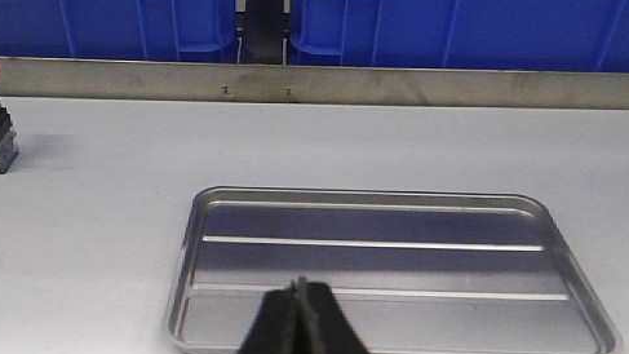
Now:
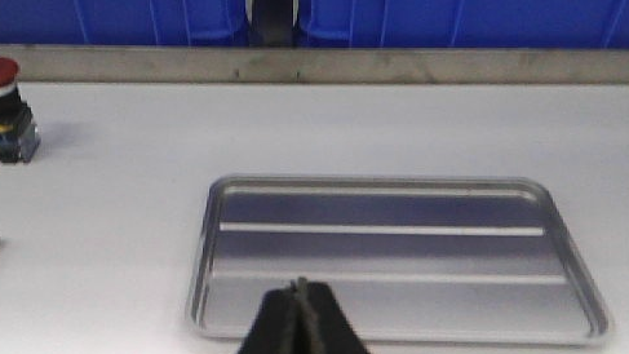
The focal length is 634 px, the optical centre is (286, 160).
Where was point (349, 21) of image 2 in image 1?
[340, 37]
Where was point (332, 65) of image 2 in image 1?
[323, 82]
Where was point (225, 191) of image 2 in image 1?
[210, 203]
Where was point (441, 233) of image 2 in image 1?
[436, 248]
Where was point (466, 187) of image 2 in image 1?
[462, 203]
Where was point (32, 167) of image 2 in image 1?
[9, 177]
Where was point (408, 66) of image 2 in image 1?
[401, 85]
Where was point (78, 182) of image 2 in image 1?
[55, 192]
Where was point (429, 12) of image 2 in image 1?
[422, 30]
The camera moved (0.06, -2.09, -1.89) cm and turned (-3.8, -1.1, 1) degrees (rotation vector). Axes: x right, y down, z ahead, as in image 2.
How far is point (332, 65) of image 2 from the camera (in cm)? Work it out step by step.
In image 1: (323, 82)
Lens distortion: small
Corrected for the turn = (323, 82) rotated by (3.8, 1.1, -1) degrees = (334, 38)
Parallax in y = 38 − 65 = -27 px
Pixels from centre = 38 − 160 = -122 px
Depth = (focal length × move down − pixels from centre × move ahead) / parallax = (634 × (-2.09) − (-122) × (-1.89)) / (-27) = (-1325.06 − 230.58) / (-27) = -1555.64 / (-27) = 57.6 cm
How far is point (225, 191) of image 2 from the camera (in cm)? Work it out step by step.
In image 1: (210, 203)
Lens distortion: small
Corrected for the turn = (210, 203) rotated by (3.8, 1.1, -1) degrees = (223, 162)
Parallax in y = 162 − 191 = -29 px
Pixels from centre = 162 − 160 = 2 px
Depth = (focal length × move down − pixels from centre × move ahead) / parallax = (634 × (-2.09) − 2 × (-1.89)) / (-29) = (-1325.06 − (-3.78)) / (-29) = -1321.28 / (-29) = 45.6 cm
